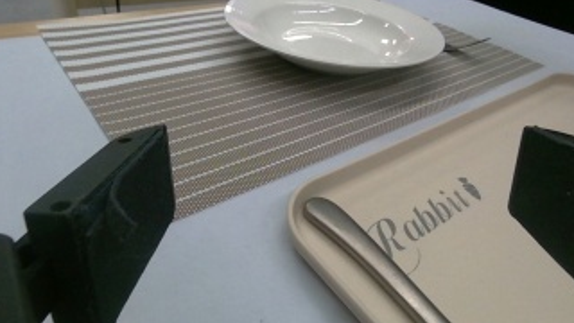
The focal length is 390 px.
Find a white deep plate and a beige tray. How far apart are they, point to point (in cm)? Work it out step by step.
White deep plate: pixel (339, 33), depth ≈ 43.3 cm
Beige tray: pixel (490, 277), depth ≈ 18.9 cm
Gap in the image plane ≈ 19.1 cm
Depth gap = 43.3 − 18.9 = 24.4 cm
Total distance = √(gap in the image plane² + depth gap²) = √(19.1² + 24.4²) = 31.0 cm
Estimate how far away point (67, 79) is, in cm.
29.7
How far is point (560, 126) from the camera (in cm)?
32.4
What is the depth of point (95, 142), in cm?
23.9
